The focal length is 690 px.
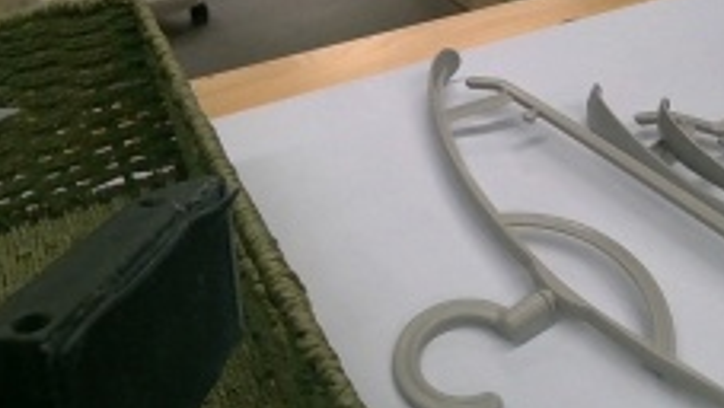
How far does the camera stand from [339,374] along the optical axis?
17.1 centimetres

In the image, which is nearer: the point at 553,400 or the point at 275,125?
the point at 553,400

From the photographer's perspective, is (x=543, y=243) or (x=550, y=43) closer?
(x=543, y=243)

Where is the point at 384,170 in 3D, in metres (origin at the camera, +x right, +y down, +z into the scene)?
(0.015, -0.021, 0.425)

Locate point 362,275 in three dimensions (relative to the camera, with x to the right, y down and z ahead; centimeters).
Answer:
(0.2, 3.6, 36.0)

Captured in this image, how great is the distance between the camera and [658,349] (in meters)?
0.30

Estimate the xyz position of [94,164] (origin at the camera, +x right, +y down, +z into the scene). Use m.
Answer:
(-0.143, -0.023, 0.401)

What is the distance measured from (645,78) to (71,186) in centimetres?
38.7

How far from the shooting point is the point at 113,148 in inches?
15.79

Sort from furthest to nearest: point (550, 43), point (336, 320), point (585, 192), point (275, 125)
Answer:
1. point (550, 43)
2. point (275, 125)
3. point (585, 192)
4. point (336, 320)

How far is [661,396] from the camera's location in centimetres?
28.9

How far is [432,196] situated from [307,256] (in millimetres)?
82

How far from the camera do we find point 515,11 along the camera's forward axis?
2.052 feet

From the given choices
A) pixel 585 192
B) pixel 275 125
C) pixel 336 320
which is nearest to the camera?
pixel 336 320

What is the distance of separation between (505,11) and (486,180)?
279mm

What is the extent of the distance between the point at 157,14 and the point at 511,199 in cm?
167.7

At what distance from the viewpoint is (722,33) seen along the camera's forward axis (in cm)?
53.9

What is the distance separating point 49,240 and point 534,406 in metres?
0.26

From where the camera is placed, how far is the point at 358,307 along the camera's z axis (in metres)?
0.34

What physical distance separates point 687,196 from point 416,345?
180mm

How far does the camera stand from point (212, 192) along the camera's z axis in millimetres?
94

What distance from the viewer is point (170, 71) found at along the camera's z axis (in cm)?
29.1
